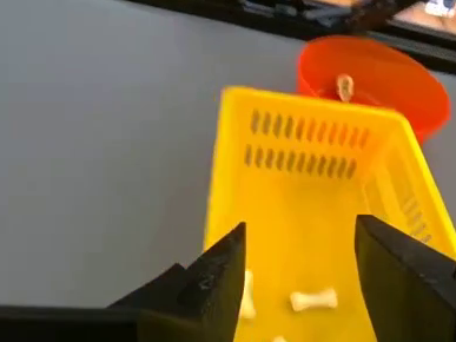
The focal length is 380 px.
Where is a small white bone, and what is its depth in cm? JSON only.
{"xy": [322, 298], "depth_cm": 19.5}
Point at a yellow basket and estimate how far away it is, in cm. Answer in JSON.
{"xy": [319, 163], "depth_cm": 25.3}
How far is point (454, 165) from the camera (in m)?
0.302
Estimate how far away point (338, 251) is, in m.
0.222
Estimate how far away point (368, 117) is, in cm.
23.3
